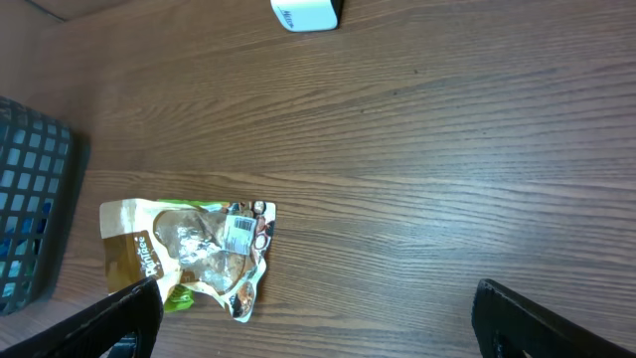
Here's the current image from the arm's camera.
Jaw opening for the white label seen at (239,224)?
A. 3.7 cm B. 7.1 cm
A.
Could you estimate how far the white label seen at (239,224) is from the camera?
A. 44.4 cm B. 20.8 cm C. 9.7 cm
A.
